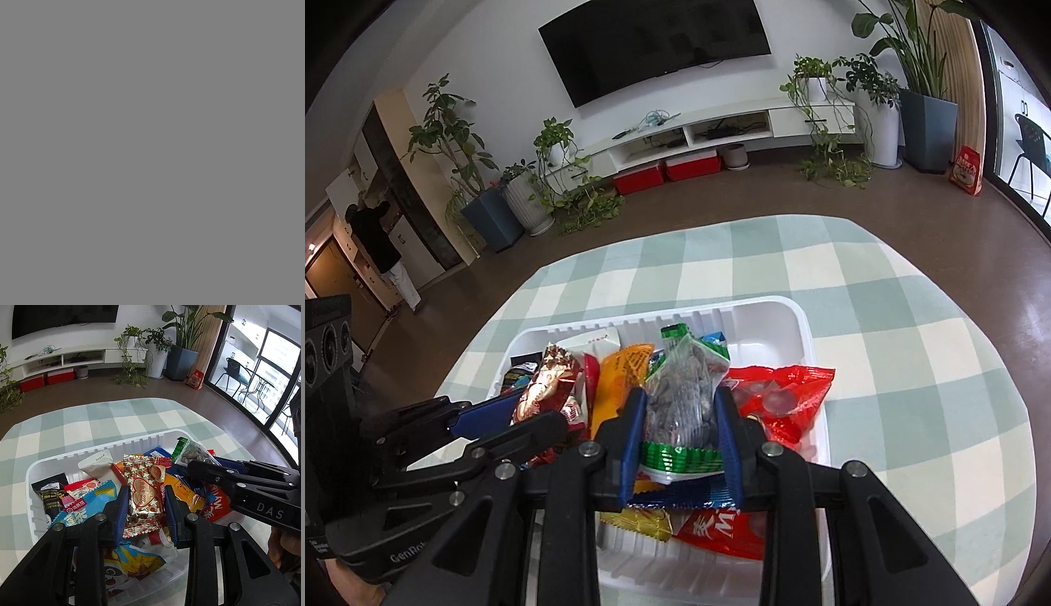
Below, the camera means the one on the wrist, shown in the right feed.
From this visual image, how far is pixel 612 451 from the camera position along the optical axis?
7.7 cm

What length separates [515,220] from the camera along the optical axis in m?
1.984

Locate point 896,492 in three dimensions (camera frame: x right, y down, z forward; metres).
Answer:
(0.131, 0.101, 0.110)

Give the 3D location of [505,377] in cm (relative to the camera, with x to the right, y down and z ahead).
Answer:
(-15.3, 4.8, 21.6)

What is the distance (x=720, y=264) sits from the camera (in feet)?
0.919

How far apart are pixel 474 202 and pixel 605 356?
2327 millimetres

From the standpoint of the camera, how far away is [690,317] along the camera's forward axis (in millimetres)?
215

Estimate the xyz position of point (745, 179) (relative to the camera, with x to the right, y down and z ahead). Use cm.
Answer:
(39.2, -85.3, 151.1)

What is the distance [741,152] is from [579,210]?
3.779ft

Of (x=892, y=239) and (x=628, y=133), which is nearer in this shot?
(x=892, y=239)

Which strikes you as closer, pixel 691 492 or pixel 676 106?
pixel 691 492

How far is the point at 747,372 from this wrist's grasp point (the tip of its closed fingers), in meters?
0.049

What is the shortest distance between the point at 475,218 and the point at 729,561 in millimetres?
2552

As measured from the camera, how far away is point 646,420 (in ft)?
0.338

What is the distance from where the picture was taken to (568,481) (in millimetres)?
62

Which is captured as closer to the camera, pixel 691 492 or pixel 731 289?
pixel 691 492

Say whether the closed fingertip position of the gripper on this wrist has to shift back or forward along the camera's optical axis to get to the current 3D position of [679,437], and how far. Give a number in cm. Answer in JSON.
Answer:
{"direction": "back", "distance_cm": 3.1}

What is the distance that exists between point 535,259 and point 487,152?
111.9cm

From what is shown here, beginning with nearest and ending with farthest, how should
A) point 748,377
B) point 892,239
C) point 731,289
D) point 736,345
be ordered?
point 748,377
point 736,345
point 731,289
point 892,239

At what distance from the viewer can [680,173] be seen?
1.698 m

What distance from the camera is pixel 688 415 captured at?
0.339 ft

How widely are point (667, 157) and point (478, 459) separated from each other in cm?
197.3

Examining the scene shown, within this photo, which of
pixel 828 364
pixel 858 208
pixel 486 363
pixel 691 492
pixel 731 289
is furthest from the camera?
pixel 858 208

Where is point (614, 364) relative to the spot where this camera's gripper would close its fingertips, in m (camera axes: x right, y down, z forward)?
(-0.044, -0.009, 0.056)

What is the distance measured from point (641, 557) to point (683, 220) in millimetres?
1411

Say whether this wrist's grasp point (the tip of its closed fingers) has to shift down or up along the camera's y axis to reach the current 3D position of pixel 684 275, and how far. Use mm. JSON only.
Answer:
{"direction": "up", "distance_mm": 85}

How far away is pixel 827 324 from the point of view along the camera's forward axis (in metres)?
0.203
